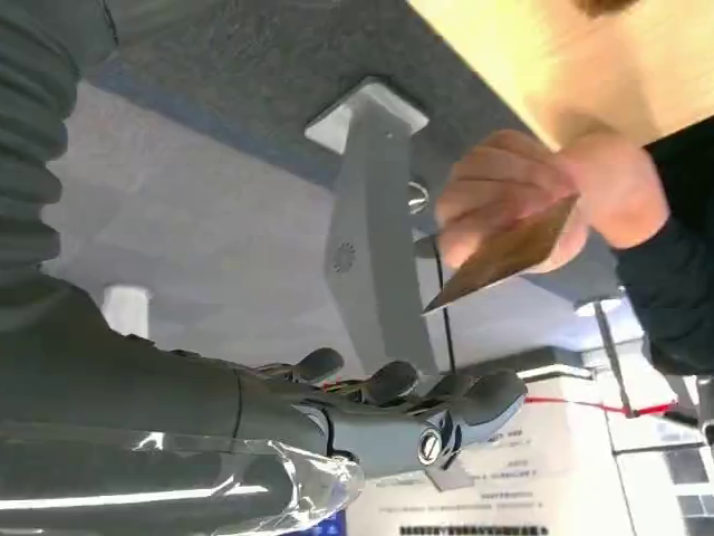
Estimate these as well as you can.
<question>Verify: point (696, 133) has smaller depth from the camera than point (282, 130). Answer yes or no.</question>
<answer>yes</answer>
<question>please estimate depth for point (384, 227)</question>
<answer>Depth: 1.4 m.</answer>
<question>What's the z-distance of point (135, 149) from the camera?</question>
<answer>Its depth is about 1.7 m.</answer>
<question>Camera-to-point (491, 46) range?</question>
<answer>Roughly 0.4 m.</answer>
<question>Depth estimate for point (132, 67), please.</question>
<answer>Somewhere near 1.4 m.</answer>
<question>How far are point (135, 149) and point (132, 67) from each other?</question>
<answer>About 0.4 m, straight-line.</answer>
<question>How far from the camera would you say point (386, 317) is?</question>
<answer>About 1.3 m from the camera.</answer>
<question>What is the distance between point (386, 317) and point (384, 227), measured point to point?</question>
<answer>It's about 0.3 m.</answer>
